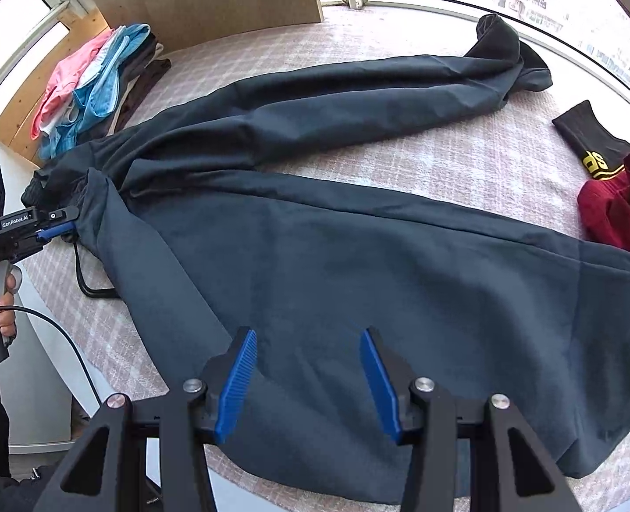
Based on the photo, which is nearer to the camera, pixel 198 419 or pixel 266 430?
pixel 198 419

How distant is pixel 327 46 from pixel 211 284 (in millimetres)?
358

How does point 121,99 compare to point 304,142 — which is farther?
point 121,99

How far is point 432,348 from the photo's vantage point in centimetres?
15.2

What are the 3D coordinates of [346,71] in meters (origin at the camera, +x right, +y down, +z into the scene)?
(0.034, -0.192, 0.233)

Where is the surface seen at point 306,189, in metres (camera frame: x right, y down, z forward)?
(-0.006, -0.053, 0.211)

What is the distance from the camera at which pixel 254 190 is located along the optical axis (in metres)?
0.217

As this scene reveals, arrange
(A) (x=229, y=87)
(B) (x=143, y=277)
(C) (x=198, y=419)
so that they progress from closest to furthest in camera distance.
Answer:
(C) (x=198, y=419)
(B) (x=143, y=277)
(A) (x=229, y=87)

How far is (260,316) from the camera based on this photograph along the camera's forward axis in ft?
0.600

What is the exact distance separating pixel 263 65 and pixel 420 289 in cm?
36.0

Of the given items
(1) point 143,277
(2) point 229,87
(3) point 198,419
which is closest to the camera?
(3) point 198,419

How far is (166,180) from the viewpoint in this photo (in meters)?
0.228

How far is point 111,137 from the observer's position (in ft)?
0.918

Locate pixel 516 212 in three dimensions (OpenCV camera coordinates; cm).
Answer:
(17.5, -3.9, 18.5)

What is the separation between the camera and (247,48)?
1.142 feet

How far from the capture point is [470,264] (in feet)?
0.533

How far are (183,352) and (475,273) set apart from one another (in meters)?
0.208

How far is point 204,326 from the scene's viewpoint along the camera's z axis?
177 mm

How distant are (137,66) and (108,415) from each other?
1.745 feet

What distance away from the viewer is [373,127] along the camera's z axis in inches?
8.44

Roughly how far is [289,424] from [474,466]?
121 mm

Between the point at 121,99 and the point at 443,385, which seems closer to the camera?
the point at 443,385

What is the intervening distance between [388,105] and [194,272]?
0.719ft
